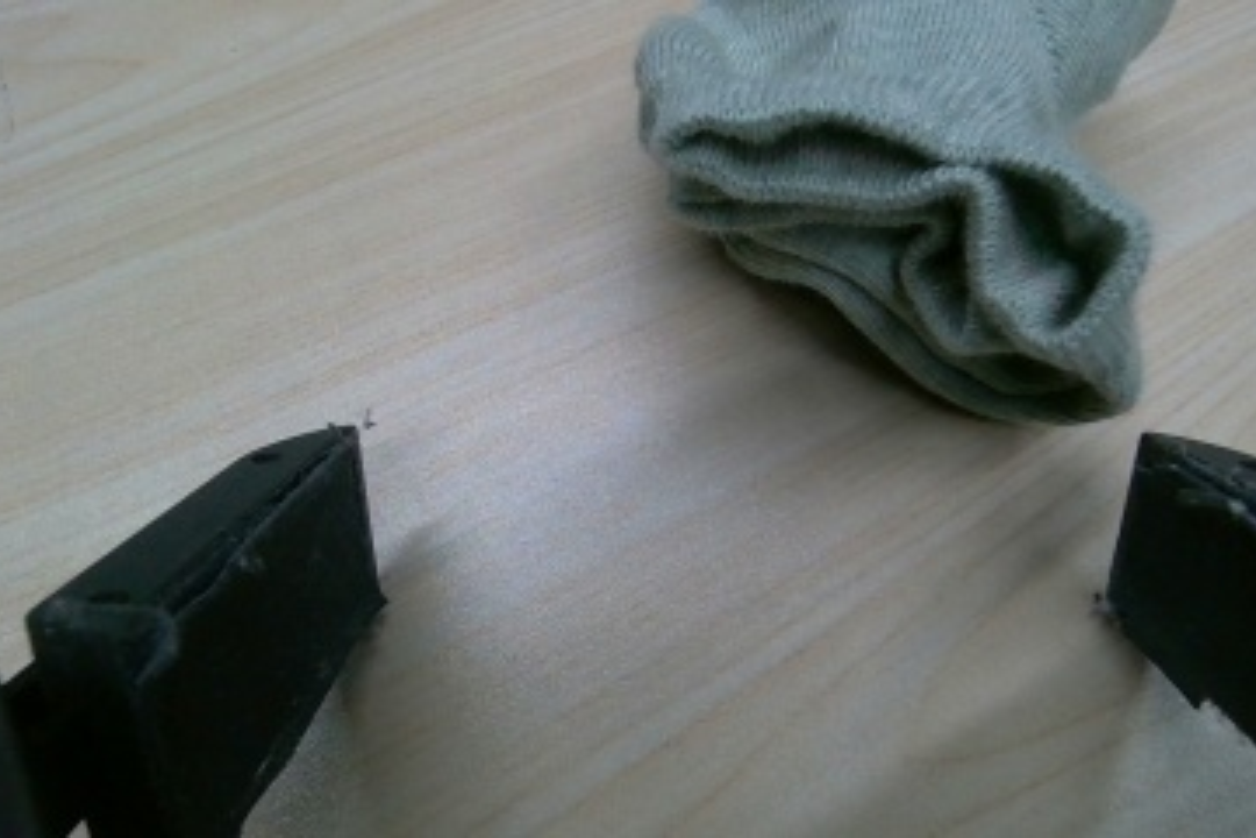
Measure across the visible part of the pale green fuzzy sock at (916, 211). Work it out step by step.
True size ≈ 5.0 cm
Endpoints: (678, 211), (1135, 211)
Apparent size = 1135 - 678 = 457 px
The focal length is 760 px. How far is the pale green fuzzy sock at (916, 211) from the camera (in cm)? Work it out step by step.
Distance from the camera = focal length * true size / apparent size = 760 * 5.0 / 457 = 8.3 cm
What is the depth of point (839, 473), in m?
0.104
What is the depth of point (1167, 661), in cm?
7.8
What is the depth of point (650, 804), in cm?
8.7
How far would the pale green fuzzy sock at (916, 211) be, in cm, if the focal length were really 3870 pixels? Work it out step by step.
Distance from the camera = focal length * true size / apparent size = 3870 * 5.0 / 457 = 42.3 cm
